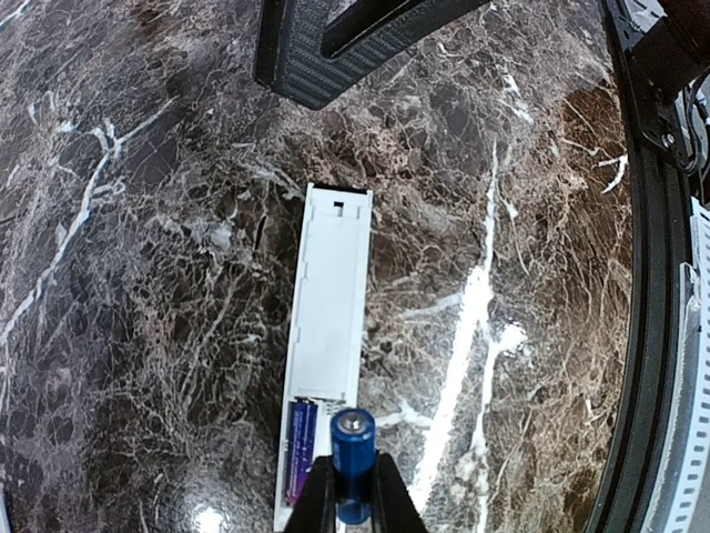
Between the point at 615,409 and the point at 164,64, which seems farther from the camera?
the point at 164,64

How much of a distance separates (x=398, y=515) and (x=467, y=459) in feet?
0.40

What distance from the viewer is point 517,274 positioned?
7.56 inches

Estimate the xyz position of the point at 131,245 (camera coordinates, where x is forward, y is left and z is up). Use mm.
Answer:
(172, 108, 11)

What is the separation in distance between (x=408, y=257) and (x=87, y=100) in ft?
0.73

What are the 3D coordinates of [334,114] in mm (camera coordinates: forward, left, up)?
(204, 6, 86)

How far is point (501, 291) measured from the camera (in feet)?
0.62

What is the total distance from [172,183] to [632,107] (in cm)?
35.5

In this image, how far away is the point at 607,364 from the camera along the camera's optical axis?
0.608 ft

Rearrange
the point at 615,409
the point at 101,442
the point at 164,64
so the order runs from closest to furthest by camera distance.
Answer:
the point at 101,442, the point at 615,409, the point at 164,64

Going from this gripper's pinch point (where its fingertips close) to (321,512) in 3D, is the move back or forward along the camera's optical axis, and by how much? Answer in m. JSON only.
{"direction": "back", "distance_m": 0.028}

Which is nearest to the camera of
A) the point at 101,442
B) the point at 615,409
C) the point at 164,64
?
the point at 101,442

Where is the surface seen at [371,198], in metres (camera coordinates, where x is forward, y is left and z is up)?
(0.168, -0.011, 0.031)

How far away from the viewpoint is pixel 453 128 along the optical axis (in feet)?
0.70

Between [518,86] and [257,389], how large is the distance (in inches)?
10.03

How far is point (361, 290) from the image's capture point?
15.7cm

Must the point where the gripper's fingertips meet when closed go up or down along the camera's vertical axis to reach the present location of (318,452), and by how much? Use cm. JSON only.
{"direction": "down", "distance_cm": 1.9}

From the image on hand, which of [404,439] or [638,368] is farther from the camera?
[638,368]

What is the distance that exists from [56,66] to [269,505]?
1.034 feet

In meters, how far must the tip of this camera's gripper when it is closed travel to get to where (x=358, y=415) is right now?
0.03

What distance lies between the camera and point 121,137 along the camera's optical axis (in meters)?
0.19

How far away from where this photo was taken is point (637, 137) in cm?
23.7

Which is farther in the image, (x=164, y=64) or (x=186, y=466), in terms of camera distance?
(x=164, y=64)

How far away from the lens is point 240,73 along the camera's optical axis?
0.674 feet

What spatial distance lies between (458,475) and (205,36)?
30.1 centimetres

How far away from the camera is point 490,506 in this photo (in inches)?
6.23

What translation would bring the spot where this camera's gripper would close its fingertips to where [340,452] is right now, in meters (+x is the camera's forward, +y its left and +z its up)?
(-0.015, 0.004, 0.013)
